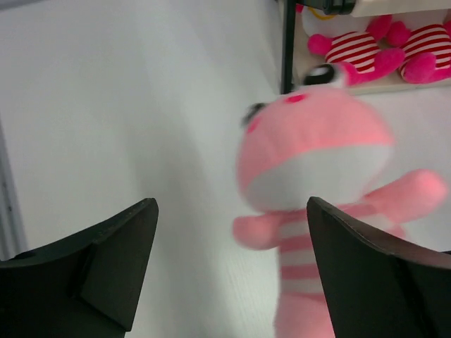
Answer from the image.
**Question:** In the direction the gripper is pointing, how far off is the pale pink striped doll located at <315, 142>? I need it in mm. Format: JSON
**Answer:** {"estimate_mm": 39}

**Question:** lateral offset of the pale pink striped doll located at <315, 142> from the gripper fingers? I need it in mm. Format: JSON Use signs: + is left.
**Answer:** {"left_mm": -51}

